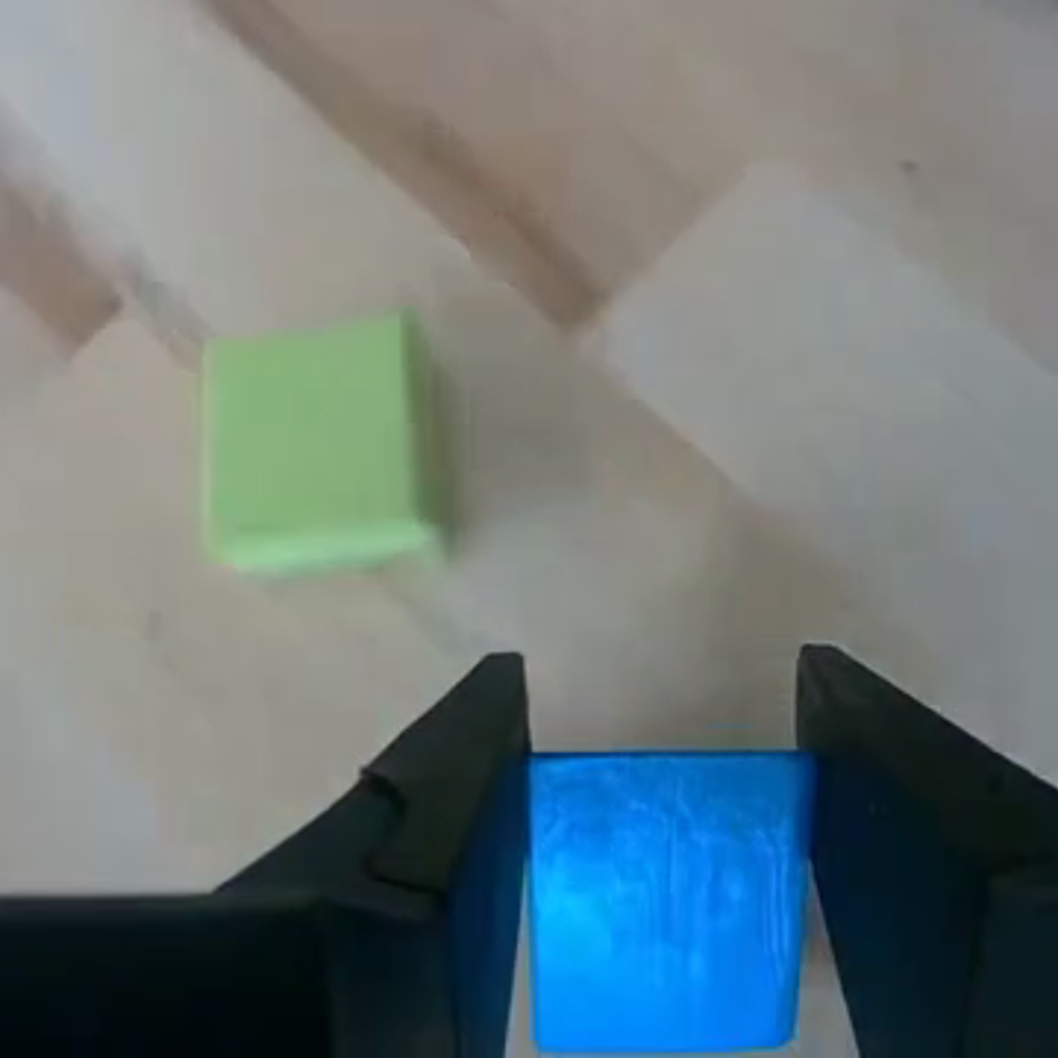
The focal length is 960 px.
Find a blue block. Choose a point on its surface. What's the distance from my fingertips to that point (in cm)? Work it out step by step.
Where the fingertips would meet: at (659, 705), depth: about 11.0 cm
Blue block: at (671, 833), depth: about 9.4 cm
Forward = object depth - fingertip depth = 9.4 - 11.0 = -1.6 cm
Right of the fingertips: about 0.0 cm
Down from the fingertips: about 1.0 cm
Distance = sqrt(forward^2 + right^2 + down^2) = sqrt((-1.6)^2 + 0.0^2 + 1.0^2) = 1.9 cm
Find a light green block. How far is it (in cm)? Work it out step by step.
Location: (318, 489)
Edge pixels: (305, 332), (327, 569)
Size in the image = sqrt((327 - 305)^2 + (569 - 332)^2) = 238 px
Physical size: about 3.3 cm
Distance from the camera = focal length * physical size / size in the image = 960 * 3.3 / 238 = 13.3 cm
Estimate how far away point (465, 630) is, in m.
0.133
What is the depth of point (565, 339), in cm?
14.3
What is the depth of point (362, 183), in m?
0.154
